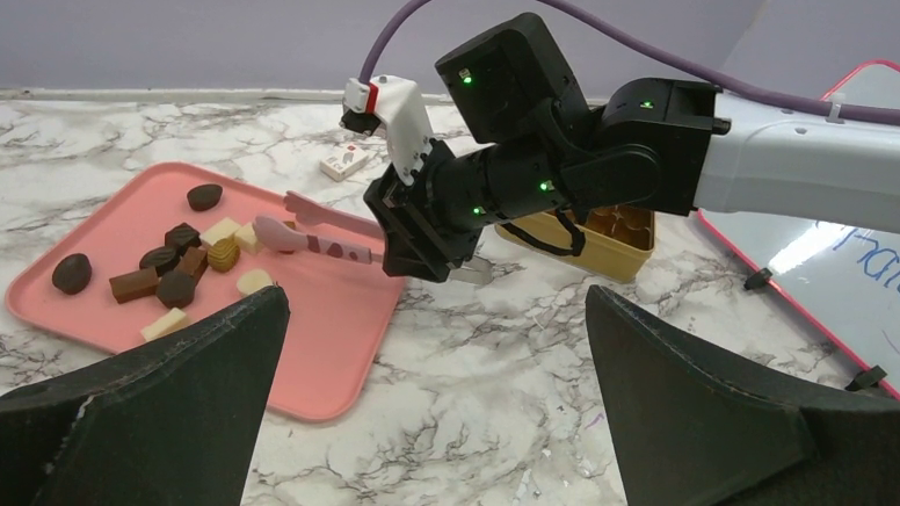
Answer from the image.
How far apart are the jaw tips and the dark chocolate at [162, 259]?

411 mm

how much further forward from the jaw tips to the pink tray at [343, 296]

191 mm

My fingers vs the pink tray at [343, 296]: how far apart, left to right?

Left by 105 mm

